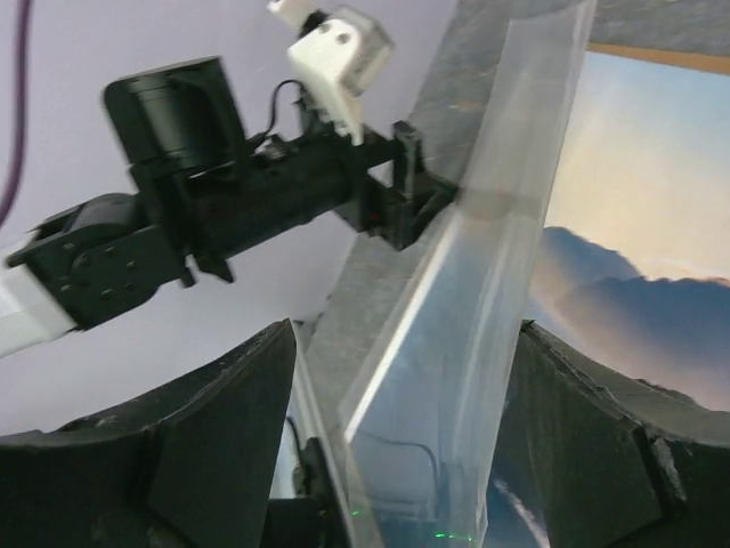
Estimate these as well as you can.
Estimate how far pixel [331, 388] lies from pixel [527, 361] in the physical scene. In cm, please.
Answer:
Around 46.1 cm.
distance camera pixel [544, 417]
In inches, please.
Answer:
Around 4.4 in.
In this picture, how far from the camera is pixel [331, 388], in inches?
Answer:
Around 22.4 in.
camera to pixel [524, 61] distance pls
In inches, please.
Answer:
Around 14.9 in.
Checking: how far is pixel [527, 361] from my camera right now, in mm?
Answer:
Around 126 mm.
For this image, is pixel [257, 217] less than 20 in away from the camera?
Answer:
Yes.
